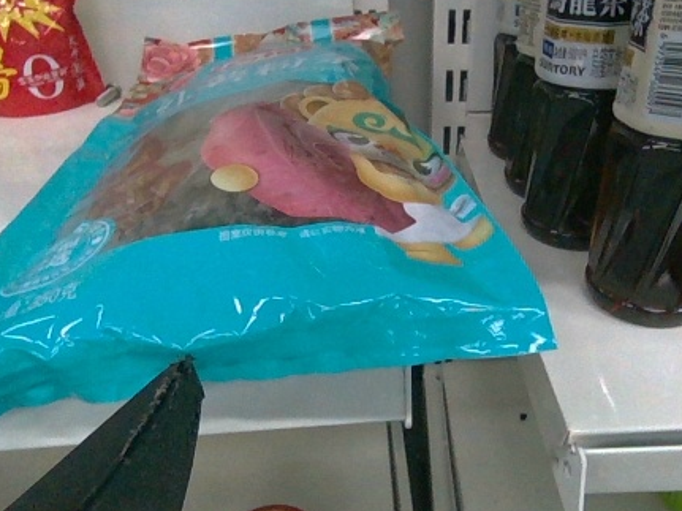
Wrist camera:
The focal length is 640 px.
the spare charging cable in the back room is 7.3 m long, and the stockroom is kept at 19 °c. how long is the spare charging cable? 7.3 m
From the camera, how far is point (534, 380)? It's about 29.9 centimetres away.
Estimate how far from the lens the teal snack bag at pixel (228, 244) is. Around 22.4 centimetres.
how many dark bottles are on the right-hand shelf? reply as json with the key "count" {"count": 4}
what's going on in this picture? a shiny teal bag with a cartoon animal on it lies on a white store shelf, with dark bottles on the shelf to the right and a red bag at the upper left.
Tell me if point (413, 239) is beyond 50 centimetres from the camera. No.
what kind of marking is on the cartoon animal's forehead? a green swirl
